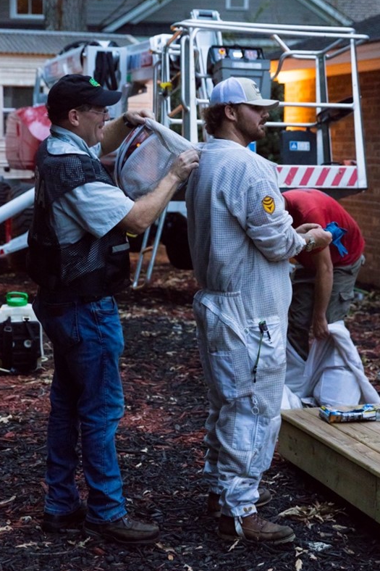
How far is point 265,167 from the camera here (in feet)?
12.7

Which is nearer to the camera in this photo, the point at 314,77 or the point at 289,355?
the point at 289,355

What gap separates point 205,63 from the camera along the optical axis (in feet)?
31.8

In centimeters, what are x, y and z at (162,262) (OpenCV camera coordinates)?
(-41, -34, 1359)

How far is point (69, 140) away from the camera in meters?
3.76

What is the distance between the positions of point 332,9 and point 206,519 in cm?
2443

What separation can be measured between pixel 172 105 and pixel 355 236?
10.2 metres

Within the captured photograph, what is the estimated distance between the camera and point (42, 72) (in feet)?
44.4

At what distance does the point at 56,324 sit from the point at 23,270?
882 centimetres

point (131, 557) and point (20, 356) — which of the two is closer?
point (131, 557)

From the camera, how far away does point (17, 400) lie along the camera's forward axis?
635cm

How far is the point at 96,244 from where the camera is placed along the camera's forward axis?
370 centimetres

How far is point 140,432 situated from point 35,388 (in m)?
1.31

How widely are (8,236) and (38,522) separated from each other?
7.87 m

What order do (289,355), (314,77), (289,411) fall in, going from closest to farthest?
(289,411), (289,355), (314,77)

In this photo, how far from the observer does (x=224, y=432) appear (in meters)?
3.94

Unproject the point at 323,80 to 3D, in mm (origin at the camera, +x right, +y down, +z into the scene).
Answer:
(1348, -2069, 9289)

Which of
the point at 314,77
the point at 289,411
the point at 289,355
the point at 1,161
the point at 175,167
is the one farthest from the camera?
the point at 1,161

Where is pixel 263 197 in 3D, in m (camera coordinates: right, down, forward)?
(0.30, -0.36, 3.78)

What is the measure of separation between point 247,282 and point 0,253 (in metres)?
6.69

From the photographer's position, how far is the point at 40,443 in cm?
541

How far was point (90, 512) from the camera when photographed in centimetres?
401

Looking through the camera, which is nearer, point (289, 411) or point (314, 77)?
point (289, 411)
